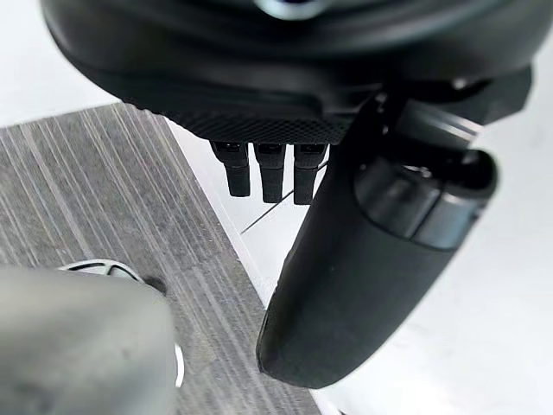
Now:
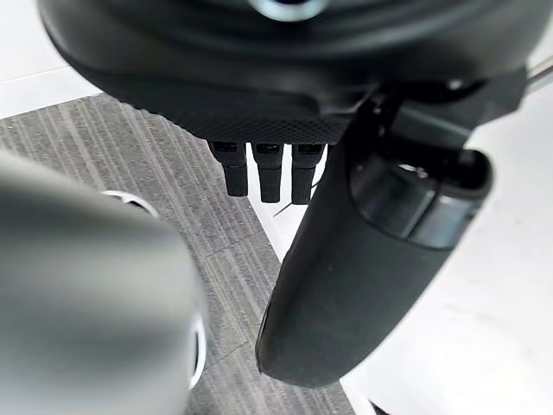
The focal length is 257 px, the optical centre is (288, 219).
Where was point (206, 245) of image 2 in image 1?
[174, 263]
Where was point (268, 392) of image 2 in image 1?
[240, 409]
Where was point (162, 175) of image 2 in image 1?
[127, 195]
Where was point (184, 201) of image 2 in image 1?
[151, 219]
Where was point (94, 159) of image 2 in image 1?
[57, 179]
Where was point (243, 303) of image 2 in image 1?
[212, 321]
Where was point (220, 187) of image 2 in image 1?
[188, 205]
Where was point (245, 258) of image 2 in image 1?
[214, 276]
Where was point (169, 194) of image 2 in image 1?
[135, 213]
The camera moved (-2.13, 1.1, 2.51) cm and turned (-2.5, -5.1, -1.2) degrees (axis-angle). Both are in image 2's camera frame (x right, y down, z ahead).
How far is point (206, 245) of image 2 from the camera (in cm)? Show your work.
Same point in image 1: (174, 263)
Lens distortion: small
Without the rotation = (174, 263) rotated by (2.5, 5.1, 1.2) degrees = (200, 248)
Disparity in x = 200 − 206 = -6 px, too small to triangulate
Depth by eye ≈ 59.3 cm
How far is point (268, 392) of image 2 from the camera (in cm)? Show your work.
Same point in image 1: (240, 409)
Lens distortion: small
Without the rotation = (240, 409) rotated by (2.5, 5.1, 1.2) degrees = (261, 389)
Disparity in x = 261 − 268 = -7 px, too small to triangulate
Depth by eye ≈ 57.9 cm
